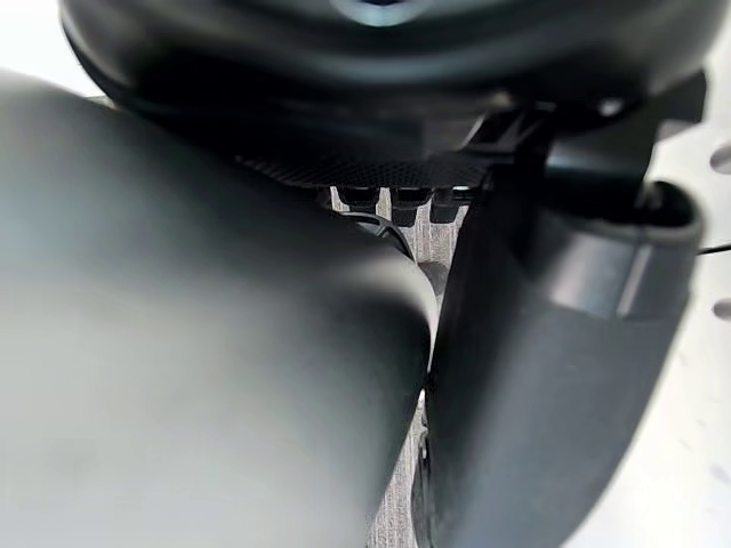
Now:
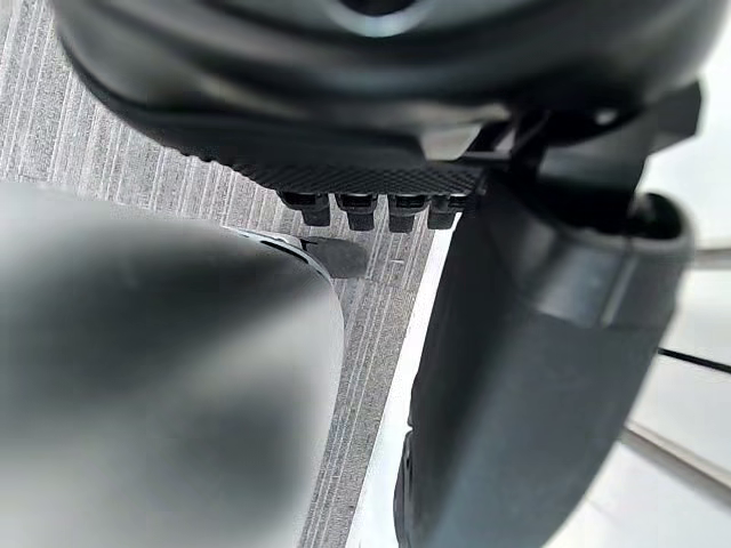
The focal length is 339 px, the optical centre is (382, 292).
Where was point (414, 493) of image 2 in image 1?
on the gripper
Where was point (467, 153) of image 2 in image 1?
on the gripper
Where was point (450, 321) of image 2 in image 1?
on the gripper
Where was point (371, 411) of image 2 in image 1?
hidden
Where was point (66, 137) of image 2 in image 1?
hidden
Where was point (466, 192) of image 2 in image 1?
on the gripper
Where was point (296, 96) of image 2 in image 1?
on the gripper
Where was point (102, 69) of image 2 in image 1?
on the gripper
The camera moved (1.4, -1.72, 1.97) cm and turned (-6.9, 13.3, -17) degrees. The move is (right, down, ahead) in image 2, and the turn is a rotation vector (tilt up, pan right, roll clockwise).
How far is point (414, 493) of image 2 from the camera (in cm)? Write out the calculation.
Same point in image 1: it moves with the camera, so can't triangulate
Depth by eye: about 7.3 cm
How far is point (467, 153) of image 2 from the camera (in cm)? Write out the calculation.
Same point in image 1: it moves with the camera, so can't triangulate
Depth by eye: about 6.4 cm
